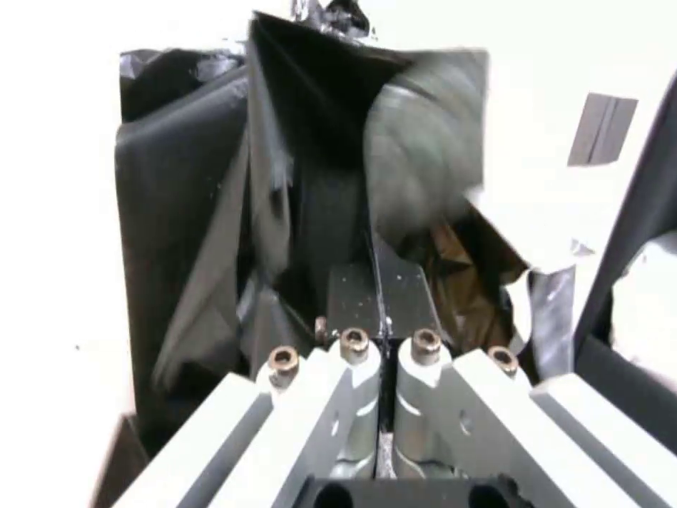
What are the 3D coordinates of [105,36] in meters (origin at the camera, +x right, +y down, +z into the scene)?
(-0.131, -0.092, 0.196)

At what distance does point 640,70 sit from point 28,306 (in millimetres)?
801

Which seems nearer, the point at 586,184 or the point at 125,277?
the point at 125,277

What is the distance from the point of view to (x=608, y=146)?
58.9 centimetres

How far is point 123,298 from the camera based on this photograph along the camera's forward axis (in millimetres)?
256

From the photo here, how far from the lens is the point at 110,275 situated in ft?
0.802

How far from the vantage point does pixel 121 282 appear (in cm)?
25.0

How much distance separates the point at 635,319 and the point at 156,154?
0.956m

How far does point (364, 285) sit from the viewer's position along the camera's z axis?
0.121m

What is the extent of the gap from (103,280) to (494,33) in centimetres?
38.9

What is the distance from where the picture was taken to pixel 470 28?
33.6 centimetres

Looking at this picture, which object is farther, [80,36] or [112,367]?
[112,367]

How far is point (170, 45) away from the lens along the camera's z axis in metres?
0.211

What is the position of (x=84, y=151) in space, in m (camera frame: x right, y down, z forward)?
(-0.154, -0.047, 0.210)

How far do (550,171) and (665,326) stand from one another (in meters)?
0.453

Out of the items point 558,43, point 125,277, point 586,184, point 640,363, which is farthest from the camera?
point 640,363

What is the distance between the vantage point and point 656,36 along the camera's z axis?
54.2cm

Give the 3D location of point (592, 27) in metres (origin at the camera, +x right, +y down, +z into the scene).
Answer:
(0.325, -0.218, 0.443)

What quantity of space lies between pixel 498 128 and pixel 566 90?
0.134m

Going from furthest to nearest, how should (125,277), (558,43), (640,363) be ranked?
(640,363), (558,43), (125,277)

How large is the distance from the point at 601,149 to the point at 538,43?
28.3 centimetres

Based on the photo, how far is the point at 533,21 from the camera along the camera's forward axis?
0.380 m

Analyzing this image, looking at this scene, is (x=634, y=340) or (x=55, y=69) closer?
(x=55, y=69)
